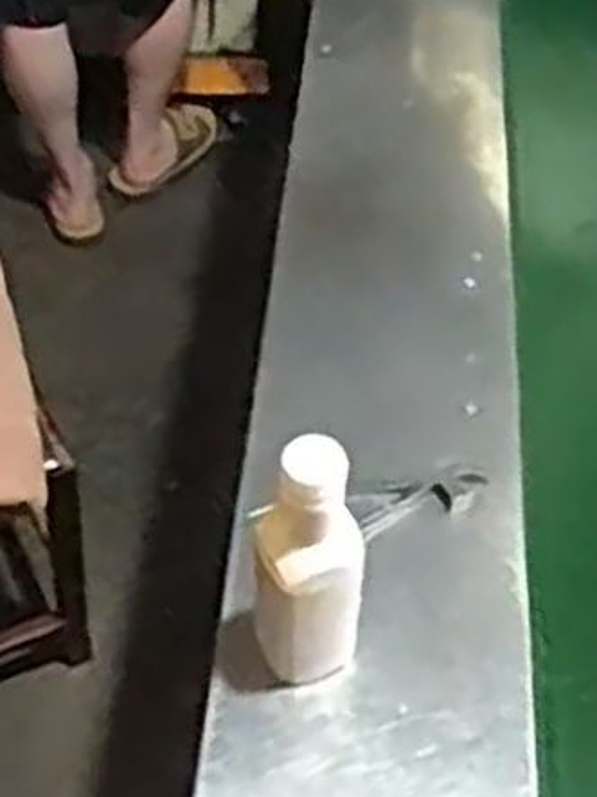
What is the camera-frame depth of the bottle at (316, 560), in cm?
87.5
